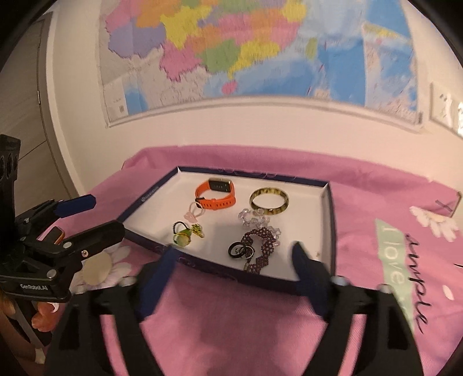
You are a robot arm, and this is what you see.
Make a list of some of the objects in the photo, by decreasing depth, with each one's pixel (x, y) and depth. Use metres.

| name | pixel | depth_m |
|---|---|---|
| orange smart watch | [215, 184] | 0.312 |
| green patterned bangle | [275, 191] | 0.293 |
| clear crystal bracelet | [251, 219] | 0.245 |
| white shallow tray | [307, 219] | 0.241 |
| purple beaded bracelet | [269, 241] | 0.201 |

